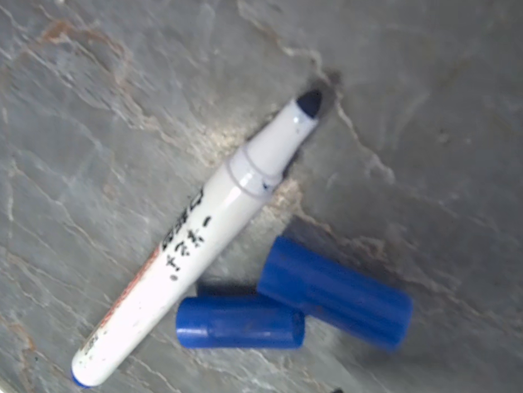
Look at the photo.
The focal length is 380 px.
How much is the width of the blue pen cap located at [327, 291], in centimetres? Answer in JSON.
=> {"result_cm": 1.2}
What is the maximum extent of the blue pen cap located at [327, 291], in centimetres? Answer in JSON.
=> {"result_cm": 3.4}
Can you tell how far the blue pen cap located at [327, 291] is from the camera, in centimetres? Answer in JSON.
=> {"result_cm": 8.5}
